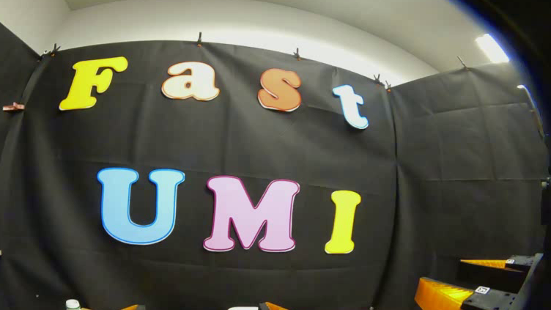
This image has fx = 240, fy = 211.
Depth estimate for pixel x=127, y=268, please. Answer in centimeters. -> That's 62.5 centimeters.
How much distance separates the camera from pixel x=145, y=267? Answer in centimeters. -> The depth is 65.0 centimeters.
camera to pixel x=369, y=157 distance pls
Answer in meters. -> That's 1.064 meters.
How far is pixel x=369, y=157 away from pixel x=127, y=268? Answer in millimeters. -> Straight line: 1165 millimeters.
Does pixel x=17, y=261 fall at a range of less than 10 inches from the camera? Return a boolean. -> false
